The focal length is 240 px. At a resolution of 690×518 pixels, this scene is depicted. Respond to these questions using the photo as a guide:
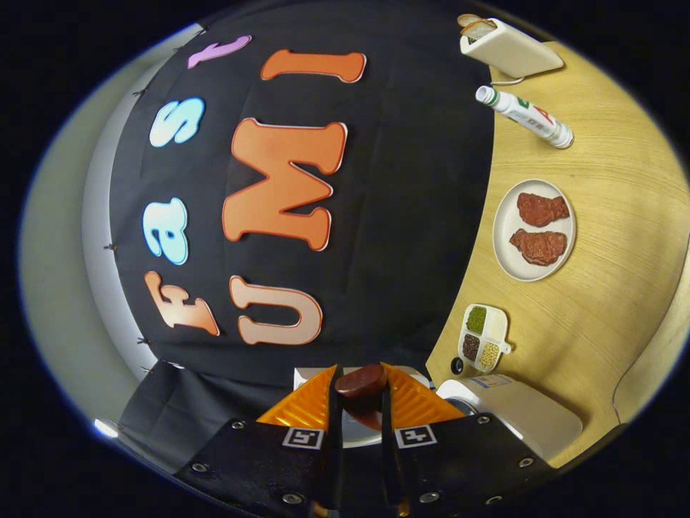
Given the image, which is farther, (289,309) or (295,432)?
(289,309)

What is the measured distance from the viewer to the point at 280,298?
0.734 metres

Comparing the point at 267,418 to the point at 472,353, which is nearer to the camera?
the point at 267,418

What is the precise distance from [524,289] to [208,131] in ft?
3.072

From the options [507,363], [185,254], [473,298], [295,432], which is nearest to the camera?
[295,432]

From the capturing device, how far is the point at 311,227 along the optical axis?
2.099ft

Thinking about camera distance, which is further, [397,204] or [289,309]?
[289,309]

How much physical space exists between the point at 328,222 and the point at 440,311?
0.534 meters

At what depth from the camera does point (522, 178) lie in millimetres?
332

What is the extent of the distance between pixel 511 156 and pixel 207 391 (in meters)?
1.451

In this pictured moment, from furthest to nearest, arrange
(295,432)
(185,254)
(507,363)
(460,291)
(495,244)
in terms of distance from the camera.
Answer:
(185,254), (460,291), (495,244), (507,363), (295,432)

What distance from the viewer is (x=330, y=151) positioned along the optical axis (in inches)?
21.94

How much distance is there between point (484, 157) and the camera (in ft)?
1.816

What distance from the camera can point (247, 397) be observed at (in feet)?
2.580

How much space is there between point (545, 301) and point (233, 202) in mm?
785

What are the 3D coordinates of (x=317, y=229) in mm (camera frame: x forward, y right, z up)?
(642, -78, 95)

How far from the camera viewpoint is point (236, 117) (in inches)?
19.92

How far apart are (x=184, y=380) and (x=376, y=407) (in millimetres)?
1252

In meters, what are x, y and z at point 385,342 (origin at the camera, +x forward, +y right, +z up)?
(0.850, 0.158, -0.371)

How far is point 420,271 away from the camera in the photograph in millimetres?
704

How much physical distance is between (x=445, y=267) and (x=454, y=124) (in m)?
0.520

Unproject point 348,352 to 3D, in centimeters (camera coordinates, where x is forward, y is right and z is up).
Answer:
(86.0, 1.0, -42.5)

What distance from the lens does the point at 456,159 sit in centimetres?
56.2
